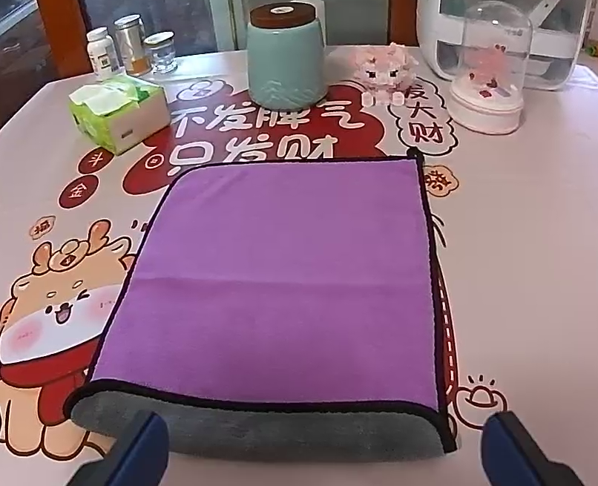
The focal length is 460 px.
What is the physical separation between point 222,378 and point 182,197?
23.3cm

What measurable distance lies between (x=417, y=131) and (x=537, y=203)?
185 mm

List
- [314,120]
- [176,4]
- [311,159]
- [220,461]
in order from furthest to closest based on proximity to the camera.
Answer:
[176,4]
[314,120]
[311,159]
[220,461]

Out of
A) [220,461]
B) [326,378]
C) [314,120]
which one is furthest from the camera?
[314,120]

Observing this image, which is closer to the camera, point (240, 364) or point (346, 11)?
point (240, 364)

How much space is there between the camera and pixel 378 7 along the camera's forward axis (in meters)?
0.78

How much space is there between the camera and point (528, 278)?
39.0 centimetres

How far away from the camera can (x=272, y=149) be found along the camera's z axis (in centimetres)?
55.8

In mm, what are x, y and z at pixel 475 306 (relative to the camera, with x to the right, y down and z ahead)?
(154, 54, 373)

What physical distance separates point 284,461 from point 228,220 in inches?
9.98

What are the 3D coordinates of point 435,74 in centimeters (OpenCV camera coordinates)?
(21.9, -28.1, 68.8)

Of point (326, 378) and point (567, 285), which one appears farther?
point (567, 285)

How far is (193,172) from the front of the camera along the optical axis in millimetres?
531

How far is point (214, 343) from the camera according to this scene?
365 millimetres

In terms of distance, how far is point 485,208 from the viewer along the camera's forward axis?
45.9cm

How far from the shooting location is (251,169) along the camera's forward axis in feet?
1.72

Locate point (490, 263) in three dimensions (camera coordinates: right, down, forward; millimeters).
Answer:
(182, 17, 407)

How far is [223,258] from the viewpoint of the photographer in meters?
0.43

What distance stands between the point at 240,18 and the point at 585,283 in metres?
0.76

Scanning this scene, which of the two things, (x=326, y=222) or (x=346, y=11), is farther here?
(x=346, y=11)

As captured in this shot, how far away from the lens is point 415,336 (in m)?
0.35

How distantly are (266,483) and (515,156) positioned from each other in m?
0.47

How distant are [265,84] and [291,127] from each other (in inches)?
2.88
